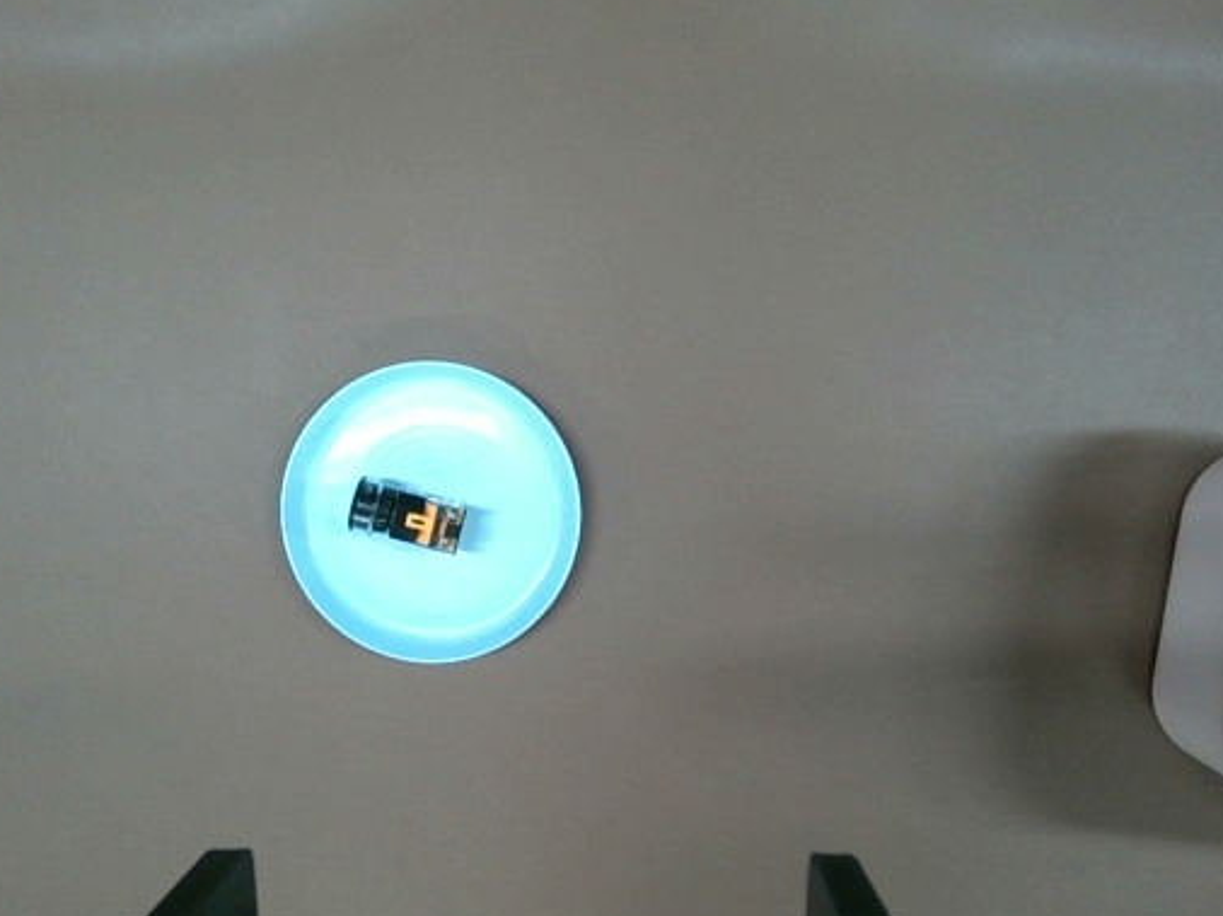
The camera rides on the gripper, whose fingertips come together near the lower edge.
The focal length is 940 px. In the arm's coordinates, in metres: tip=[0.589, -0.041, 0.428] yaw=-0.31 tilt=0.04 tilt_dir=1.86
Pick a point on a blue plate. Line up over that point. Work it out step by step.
Blue plate: at (429, 426)
Where the gripper would land: (590, 611)
Error right in the picture ≈ -0.098 m
Error up in the picture ≈ 0.118 m
Picture right, in the arm's axes = (cos(yaw), sin(yaw)) = (cos(-0.31), sin(-0.31)) = (0.952, -0.305)
Picture up, in the arm's axes = (-sin(yaw), cos(yaw)) = (0.305, 0.952)
Move = error right * picture right + error up * picture up = -0.098 * (0.952, -0.305) + 0.118 * (0.305, 0.952) = (-0.057, 0.142) m
New position = tip + move = (0.589, -0.041) + (-0.057, 0.142) = (0.532, 0.101) m
Distance to move = sqrt((-0.057)^2 + 0.142^2) = 0.153 m
Lined up already (within 0.02 m)? 0.153 >= 0.02, so no
